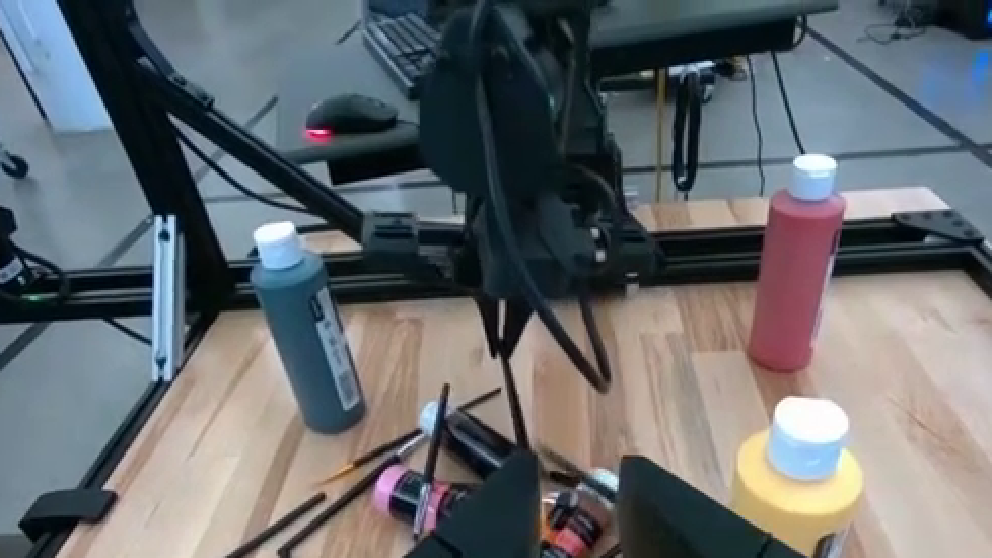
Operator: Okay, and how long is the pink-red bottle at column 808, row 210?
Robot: My estimate is 0.165 m.
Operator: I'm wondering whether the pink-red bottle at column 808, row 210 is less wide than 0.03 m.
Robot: No
